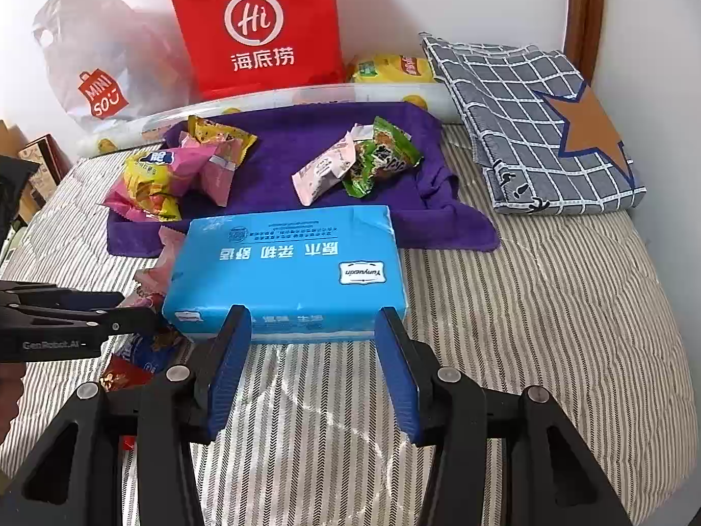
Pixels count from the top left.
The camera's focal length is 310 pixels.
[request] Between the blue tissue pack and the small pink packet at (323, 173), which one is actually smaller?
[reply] The small pink packet.
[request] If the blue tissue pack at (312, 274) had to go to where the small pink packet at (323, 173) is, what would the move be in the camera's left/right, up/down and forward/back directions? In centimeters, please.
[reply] 1.1 centimetres right, 8.3 centimetres up, 10.8 centimetres forward.
